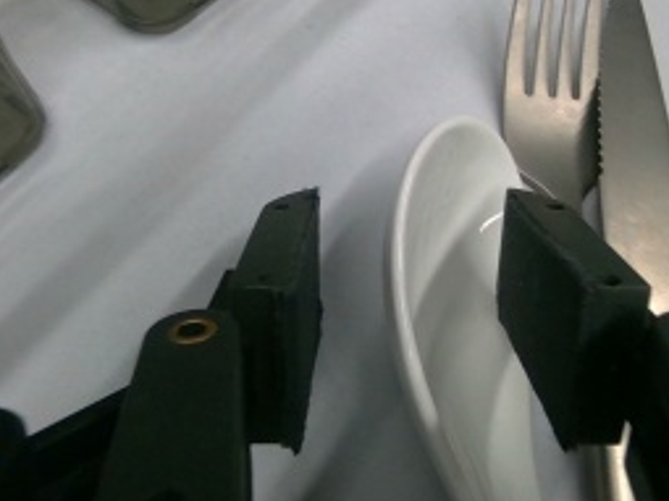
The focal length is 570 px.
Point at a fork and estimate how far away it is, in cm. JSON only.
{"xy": [549, 114], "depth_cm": 13.2}
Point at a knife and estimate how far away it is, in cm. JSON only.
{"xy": [646, 213], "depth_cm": 12.0}
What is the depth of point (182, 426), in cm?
5.1
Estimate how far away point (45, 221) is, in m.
0.113
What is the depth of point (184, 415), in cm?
5.2
